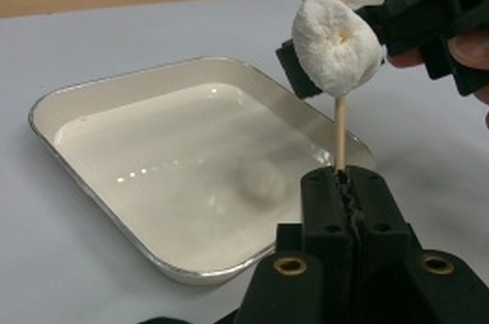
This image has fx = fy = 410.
Width of the white marshmallow at (335, 40) please. In inches, please. Leave out the unit. Answer: 1.1
how far is the white marshmallow at (335, 40) from the white tray at (185, 140) in real life
In inches, please. Leave out the unit. Answer: 6.2
Depth-wise, the white tray at (185, 140) or the white marshmallow at (335, 40): which comes first? Answer: white marshmallow
